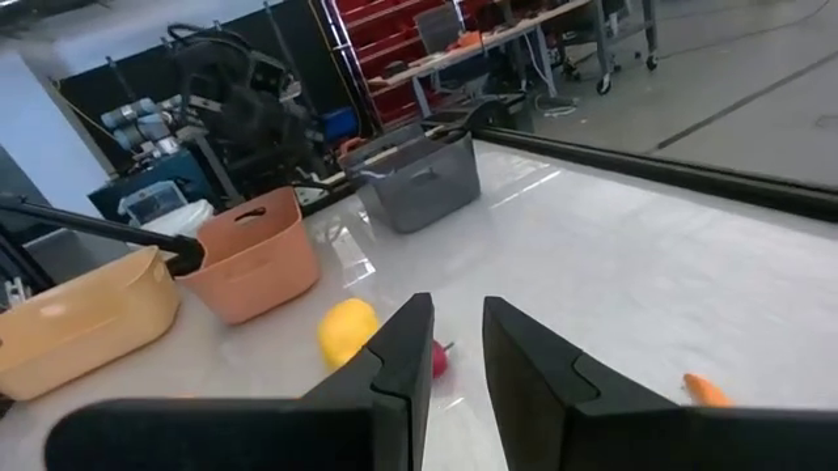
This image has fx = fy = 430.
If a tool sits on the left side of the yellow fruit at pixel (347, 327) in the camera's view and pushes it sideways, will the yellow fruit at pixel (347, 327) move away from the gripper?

no

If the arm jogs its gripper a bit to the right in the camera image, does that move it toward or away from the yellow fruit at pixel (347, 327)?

away from

